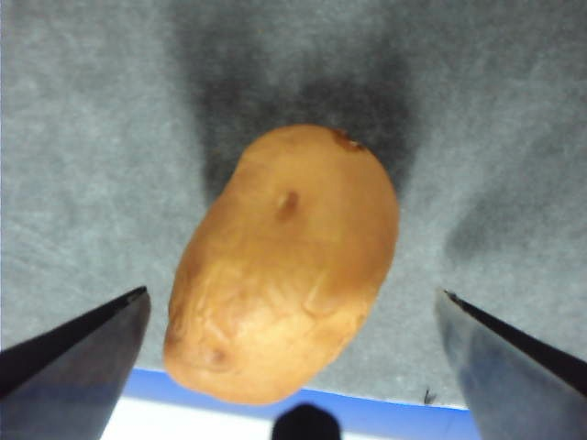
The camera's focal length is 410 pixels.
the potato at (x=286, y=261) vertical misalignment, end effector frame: 2.7 cm up
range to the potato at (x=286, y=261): 10.0 cm
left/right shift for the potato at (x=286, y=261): 0.3 cm left
